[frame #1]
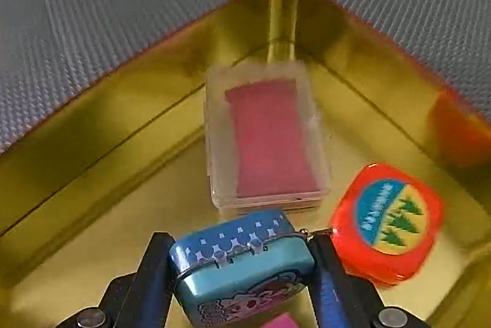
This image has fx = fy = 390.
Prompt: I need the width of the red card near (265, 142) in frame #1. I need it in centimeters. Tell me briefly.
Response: Close to 3.1 cm.

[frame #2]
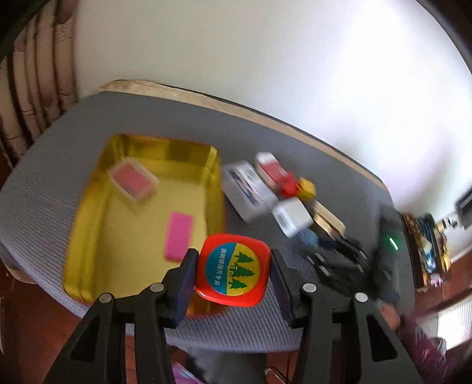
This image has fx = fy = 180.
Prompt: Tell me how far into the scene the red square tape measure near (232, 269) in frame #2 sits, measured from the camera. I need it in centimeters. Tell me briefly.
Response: 10.6 cm from the camera.

